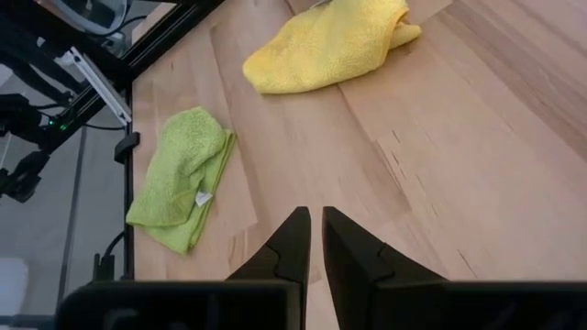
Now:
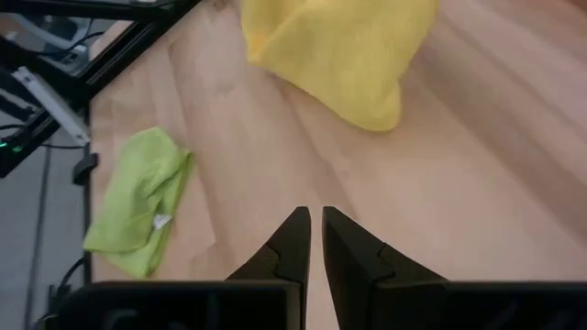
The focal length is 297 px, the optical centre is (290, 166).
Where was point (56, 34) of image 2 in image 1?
[94, 21]
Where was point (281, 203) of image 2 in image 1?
[325, 185]
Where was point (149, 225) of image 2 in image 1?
[191, 202]
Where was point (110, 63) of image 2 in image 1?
[152, 46]
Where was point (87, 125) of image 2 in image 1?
[129, 105]
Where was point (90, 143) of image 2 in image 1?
[131, 123]
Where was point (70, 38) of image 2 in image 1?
[108, 26]
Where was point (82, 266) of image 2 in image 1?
[122, 239]
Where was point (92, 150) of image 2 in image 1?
[133, 130]
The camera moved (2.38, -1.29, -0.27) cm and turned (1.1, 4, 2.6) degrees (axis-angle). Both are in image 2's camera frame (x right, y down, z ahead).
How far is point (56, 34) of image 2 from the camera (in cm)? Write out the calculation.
In image 1: (94, 21)
Lens distortion: small
Corrected for the turn = (94, 21) rotated by (-1.1, -4, -2.6) degrees = (58, 31)
Parallax in y = 31 - 34 = -3 px, too small to triangulate
Depth ≈ 195.2 cm
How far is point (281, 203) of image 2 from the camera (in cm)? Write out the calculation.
In image 1: (325, 185)
Lens distortion: small
Corrected for the turn = (325, 185) rotated by (-1.1, -4, -2.6) degrees = (305, 189)
Parallax in x = 305 - 281 = 24 px
Pixels from centre = 305 - 290 = 15 px
Depth = (focal length · move right - pixels from centre · move ahead) / parallax = (297 · 2.38 - 15 · (-0.27)) / 24 = (706.86 - (-4.05)) / 24 = 710.91 / 24 = 29.6 cm
